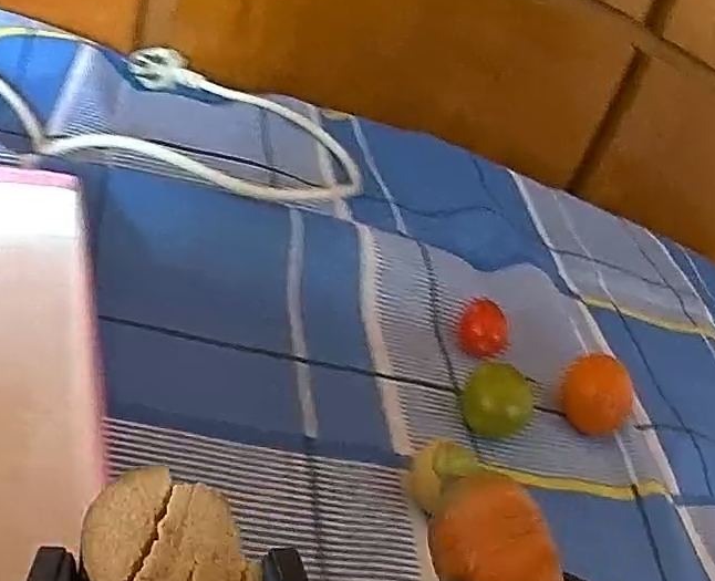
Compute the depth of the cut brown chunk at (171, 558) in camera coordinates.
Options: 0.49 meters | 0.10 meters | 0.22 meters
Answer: 0.10 meters
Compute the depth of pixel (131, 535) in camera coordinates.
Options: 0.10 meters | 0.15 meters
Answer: 0.10 meters
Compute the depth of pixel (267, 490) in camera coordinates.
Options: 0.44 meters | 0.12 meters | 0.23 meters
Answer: 0.23 meters
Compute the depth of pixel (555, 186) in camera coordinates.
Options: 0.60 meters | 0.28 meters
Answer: 0.60 meters
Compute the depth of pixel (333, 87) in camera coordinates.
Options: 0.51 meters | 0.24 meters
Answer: 0.51 meters
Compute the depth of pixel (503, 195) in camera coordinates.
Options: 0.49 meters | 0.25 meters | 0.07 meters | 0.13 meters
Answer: 0.49 meters
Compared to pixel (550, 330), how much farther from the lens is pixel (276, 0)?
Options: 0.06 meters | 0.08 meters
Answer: 0.08 meters
